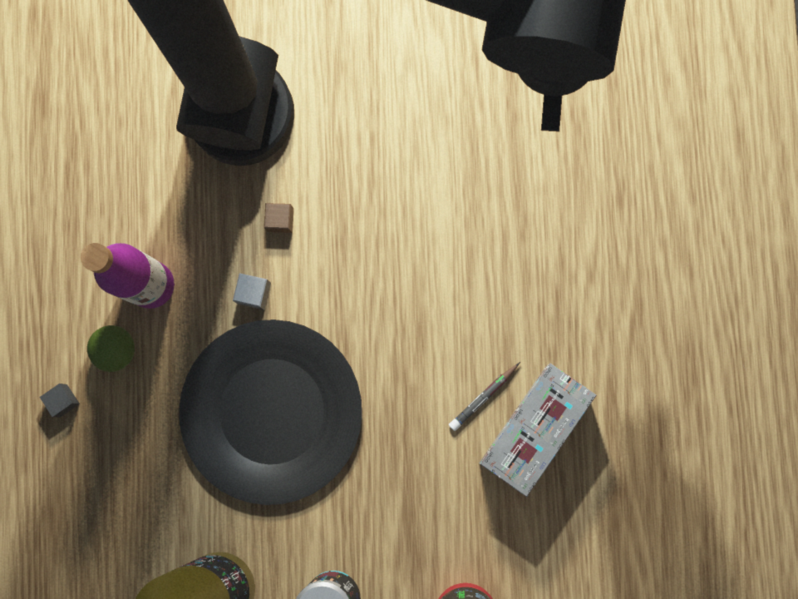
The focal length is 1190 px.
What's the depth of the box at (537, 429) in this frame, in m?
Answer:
1.36 metres
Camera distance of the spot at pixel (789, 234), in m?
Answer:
1.45 metres
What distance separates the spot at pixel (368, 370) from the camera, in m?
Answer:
1.46 metres
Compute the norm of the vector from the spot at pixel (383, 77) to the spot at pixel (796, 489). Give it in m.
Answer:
0.71 metres
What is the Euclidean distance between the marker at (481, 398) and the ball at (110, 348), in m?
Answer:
0.45 metres
